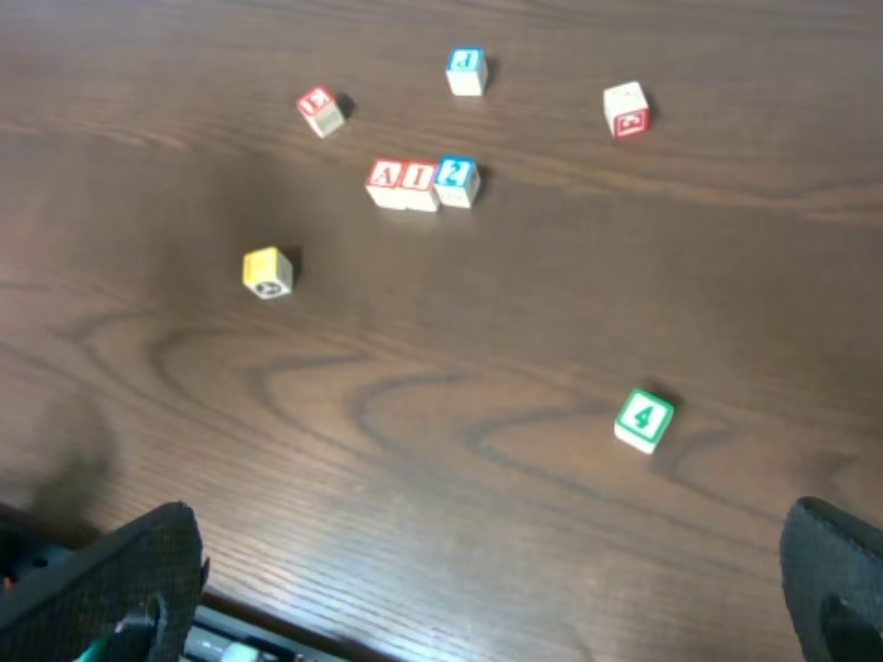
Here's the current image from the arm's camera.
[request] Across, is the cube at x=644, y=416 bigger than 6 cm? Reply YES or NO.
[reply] NO.
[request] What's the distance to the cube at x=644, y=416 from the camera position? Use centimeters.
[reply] I'd estimate 39.5 cm.
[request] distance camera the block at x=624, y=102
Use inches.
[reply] 19.7 in or so.
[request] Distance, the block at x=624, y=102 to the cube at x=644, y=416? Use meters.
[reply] Around 0.271 m, point to point.
